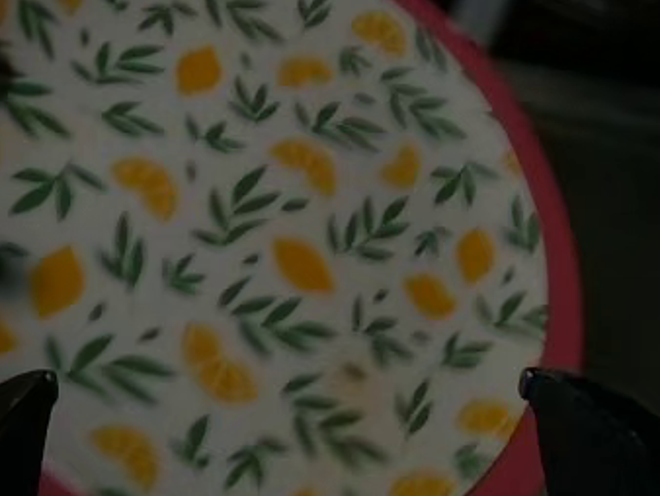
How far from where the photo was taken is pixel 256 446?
185 millimetres

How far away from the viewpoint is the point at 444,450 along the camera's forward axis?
219mm

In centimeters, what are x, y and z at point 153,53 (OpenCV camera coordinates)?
(-5.2, -5.7, 22.9)

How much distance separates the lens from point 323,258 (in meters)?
0.223

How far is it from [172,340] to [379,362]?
0.063 meters

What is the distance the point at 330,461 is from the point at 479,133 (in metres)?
0.134

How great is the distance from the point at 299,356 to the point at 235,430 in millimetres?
28

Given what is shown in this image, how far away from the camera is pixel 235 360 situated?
0.194m

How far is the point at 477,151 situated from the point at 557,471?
18.4 cm

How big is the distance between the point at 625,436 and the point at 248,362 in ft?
0.384

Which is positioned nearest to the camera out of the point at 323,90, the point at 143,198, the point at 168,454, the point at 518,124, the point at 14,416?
the point at 14,416

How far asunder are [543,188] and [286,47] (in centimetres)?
10.0

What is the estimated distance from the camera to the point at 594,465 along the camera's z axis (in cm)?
9.6

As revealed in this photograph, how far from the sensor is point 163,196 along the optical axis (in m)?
0.208

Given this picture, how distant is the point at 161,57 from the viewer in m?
0.229

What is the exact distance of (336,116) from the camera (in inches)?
9.96

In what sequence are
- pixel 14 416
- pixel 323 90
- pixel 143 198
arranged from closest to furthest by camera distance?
pixel 14 416
pixel 143 198
pixel 323 90

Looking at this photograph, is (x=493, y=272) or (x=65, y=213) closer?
(x=65, y=213)

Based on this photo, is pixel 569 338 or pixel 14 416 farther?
pixel 569 338

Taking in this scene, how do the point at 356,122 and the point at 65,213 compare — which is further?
the point at 356,122

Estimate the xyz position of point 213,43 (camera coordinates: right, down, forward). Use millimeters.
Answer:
(-35, -62, 238)

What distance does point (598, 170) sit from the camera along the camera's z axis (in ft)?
1.410

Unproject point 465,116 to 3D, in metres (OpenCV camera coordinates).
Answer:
(0.045, -0.045, 0.282)
